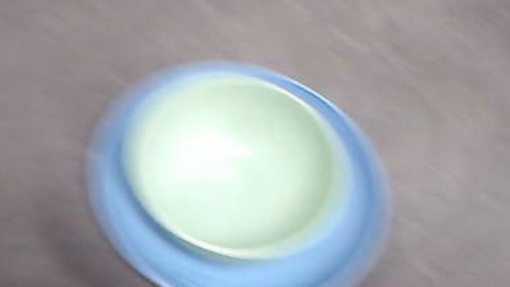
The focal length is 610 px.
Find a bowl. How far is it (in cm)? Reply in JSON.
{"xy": [237, 166], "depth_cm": 44.3}
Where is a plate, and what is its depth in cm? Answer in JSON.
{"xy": [359, 251], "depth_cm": 42.4}
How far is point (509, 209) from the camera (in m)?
0.469
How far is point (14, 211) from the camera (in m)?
0.408
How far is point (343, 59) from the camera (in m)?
0.532
